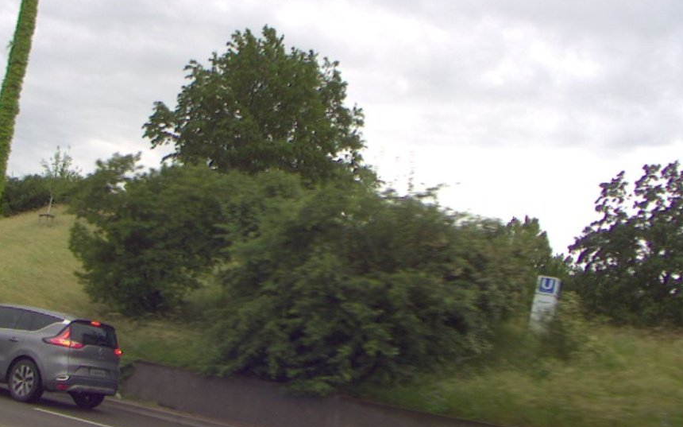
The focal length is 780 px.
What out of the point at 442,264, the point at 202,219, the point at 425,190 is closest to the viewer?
the point at 442,264

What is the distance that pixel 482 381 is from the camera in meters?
14.9

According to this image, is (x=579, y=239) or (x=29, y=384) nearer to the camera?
(x=29, y=384)

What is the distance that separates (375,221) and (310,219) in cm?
120

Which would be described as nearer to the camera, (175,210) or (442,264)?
(442,264)

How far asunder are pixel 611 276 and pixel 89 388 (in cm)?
3856

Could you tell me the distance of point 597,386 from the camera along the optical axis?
14.2 meters

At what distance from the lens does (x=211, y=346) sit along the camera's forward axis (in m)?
16.9

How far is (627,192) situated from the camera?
1940 inches

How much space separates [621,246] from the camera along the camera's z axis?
47.1 metres

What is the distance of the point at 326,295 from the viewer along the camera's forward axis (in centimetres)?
1425

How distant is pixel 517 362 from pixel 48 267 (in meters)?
16.6

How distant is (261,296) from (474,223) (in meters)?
4.83

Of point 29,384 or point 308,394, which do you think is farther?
point 308,394

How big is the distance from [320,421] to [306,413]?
320 mm

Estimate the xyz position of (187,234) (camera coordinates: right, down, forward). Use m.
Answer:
(-3.61, 0.44, 18.17)

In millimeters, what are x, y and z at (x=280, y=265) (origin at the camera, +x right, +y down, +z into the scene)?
(-1180, 944, 15213)

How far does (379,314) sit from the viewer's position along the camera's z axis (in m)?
13.7

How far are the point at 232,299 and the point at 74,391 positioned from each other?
6.31 m

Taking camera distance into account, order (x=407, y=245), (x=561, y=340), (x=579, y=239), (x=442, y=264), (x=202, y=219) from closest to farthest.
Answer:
(x=442, y=264) < (x=561, y=340) < (x=407, y=245) < (x=202, y=219) < (x=579, y=239)

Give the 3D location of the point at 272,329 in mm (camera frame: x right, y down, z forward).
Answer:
(-1257, 2032, 14301)

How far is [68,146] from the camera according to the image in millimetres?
37383

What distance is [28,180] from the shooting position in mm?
55023
